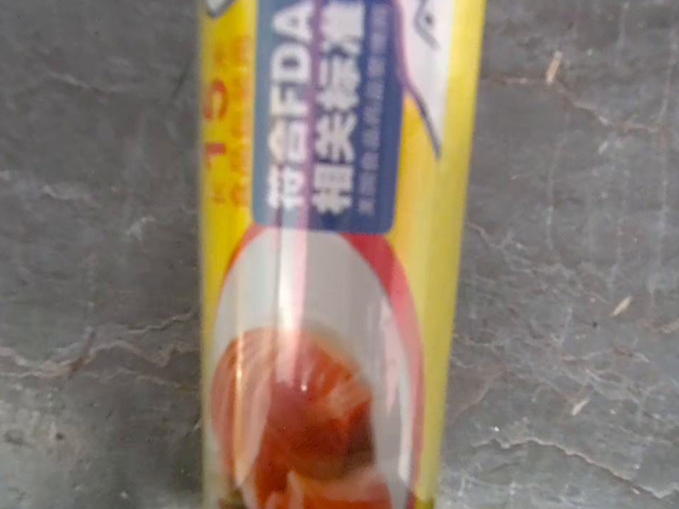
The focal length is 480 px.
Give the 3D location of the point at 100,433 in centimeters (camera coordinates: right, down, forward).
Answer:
(-4.9, 3.5, 9.3)

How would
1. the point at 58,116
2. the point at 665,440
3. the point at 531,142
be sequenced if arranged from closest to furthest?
the point at 58,116 → the point at 531,142 → the point at 665,440

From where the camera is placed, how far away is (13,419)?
0.088 meters

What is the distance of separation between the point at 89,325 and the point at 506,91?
0.095 m

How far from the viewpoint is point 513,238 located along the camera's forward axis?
4.33 inches

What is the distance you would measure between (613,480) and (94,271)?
134 mm

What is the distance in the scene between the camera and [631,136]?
4.47 inches

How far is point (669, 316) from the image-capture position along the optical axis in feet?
0.404

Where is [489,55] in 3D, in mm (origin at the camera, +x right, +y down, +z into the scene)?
(30, -37, 103)

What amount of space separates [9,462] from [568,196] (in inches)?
5.10

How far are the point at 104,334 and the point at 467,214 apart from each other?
79mm

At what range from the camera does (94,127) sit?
0.086 metres

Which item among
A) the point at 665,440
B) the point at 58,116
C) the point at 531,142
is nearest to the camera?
the point at 58,116

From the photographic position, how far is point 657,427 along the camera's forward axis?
127mm

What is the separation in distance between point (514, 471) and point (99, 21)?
128 mm

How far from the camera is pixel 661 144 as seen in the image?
0.116 m

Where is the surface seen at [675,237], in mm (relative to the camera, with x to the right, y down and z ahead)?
(78, -3, 120)

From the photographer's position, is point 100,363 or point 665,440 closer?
point 100,363

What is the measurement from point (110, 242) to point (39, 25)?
3.7cm

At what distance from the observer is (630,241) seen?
0.117m

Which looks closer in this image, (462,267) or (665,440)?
(462,267)

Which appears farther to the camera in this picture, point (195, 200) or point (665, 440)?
point (665, 440)

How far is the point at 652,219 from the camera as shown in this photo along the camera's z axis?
118 mm
